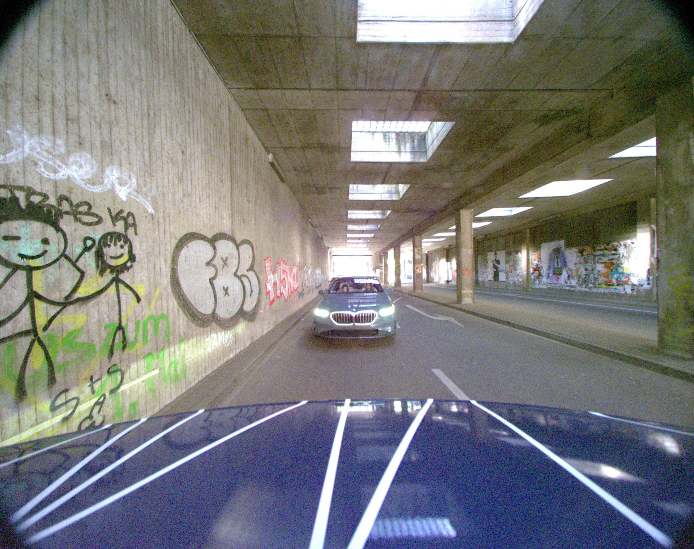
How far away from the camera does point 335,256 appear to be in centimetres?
4608

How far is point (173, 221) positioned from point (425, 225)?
1405 cm

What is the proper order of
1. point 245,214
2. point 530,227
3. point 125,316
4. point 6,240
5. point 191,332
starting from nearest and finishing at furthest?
point 6,240, point 125,316, point 191,332, point 245,214, point 530,227

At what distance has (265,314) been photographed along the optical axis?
251 inches

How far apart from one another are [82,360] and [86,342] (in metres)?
0.14

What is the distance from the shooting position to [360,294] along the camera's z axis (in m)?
8.64

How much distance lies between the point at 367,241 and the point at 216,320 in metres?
23.0

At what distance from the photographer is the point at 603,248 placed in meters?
12.7

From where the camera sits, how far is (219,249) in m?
4.18

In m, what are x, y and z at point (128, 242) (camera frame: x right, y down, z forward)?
(-2.17, -0.35, 2.41)

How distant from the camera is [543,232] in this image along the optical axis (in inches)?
645

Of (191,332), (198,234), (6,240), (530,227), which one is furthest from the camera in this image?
(530,227)

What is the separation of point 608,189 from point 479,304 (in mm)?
6793

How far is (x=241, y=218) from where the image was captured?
4.99 m

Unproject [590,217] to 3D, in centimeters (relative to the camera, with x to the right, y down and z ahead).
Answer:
(1314, -321, 1323)

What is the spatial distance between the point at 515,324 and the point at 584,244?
36.9 feet

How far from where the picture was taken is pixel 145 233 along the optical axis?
2620mm

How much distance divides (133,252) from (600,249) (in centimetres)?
1856

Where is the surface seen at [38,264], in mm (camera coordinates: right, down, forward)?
(-2126, -88, 1675)

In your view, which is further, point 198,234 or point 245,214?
point 245,214

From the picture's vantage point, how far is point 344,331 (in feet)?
16.2

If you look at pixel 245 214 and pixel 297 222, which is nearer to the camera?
pixel 245 214
